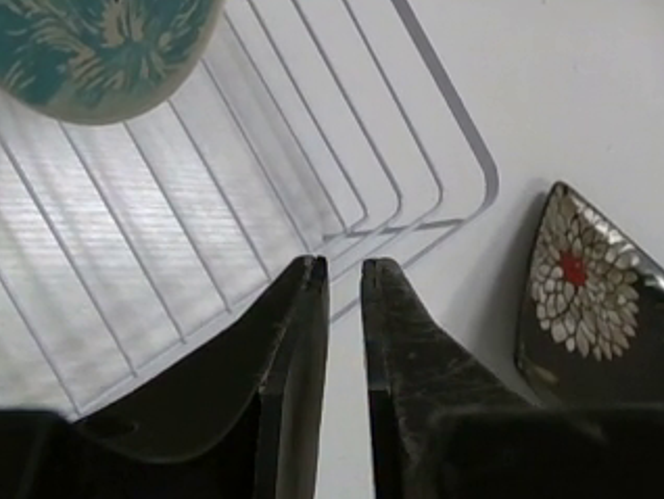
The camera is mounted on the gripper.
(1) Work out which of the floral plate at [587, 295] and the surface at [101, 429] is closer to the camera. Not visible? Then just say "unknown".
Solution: surface at [101, 429]
